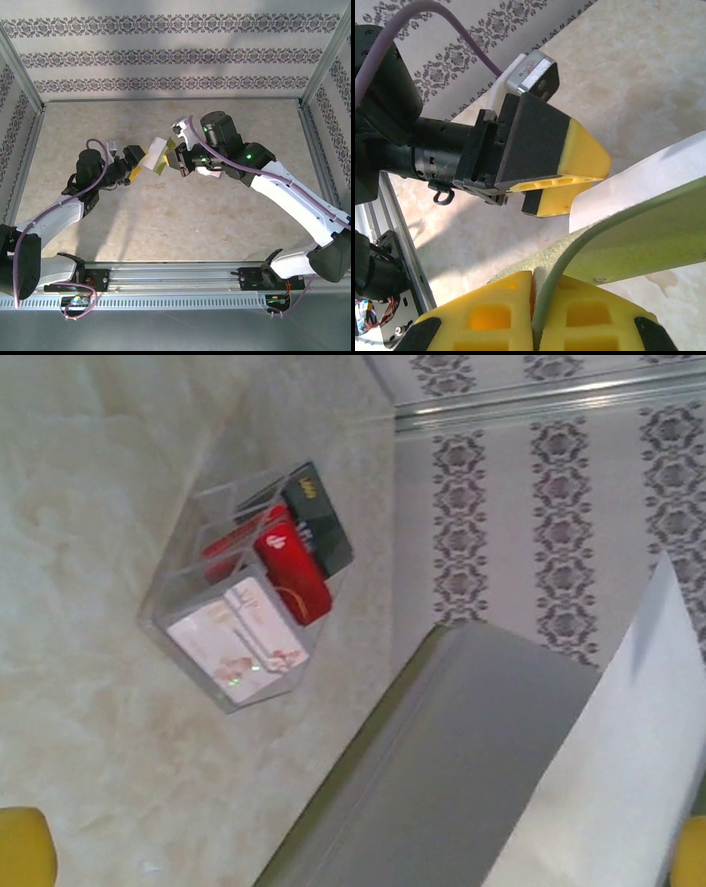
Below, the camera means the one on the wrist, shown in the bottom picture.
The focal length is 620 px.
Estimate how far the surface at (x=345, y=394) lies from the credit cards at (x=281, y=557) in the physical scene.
around 0.339 m
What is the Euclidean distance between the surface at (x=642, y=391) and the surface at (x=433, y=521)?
around 0.307 m
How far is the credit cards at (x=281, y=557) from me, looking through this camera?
around 0.364 m
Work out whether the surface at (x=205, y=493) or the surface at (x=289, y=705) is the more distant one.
the surface at (x=289, y=705)
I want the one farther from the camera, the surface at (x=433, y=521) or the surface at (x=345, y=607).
the surface at (x=433, y=521)
